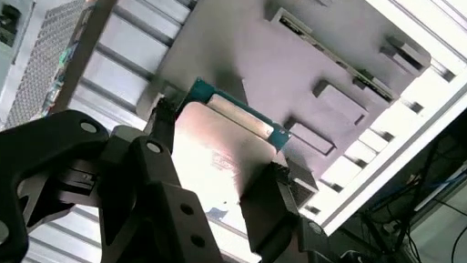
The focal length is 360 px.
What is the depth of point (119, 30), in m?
0.343
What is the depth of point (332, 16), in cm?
32.5
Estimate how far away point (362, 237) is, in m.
1.347
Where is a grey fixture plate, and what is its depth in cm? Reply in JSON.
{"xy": [231, 44], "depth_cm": 34.1}
